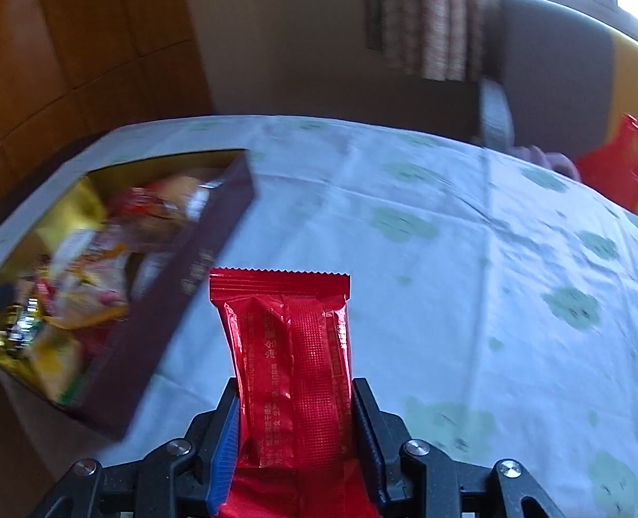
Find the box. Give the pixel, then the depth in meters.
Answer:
[199, 270], 0.237 meters

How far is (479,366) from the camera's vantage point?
0.188m

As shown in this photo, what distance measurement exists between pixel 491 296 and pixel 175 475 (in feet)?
0.797

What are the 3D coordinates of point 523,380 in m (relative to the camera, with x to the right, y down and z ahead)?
(0.142, 0.078, 0.176)

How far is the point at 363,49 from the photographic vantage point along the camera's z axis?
113.5 cm

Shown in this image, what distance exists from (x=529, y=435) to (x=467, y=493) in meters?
0.141

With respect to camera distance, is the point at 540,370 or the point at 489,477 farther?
the point at 540,370

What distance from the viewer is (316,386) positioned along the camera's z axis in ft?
0.348

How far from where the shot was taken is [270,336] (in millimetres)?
119

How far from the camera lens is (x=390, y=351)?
0.201 m

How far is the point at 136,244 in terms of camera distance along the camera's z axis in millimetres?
265

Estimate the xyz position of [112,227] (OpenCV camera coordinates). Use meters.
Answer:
(-0.211, -0.038, 0.281)

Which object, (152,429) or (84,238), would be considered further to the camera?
(84,238)

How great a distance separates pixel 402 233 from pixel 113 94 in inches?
58.75

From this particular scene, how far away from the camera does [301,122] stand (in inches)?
18.74

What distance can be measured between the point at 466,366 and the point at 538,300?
0.100m

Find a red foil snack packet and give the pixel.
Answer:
(293, 353)

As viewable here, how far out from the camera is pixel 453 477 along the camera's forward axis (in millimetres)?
59
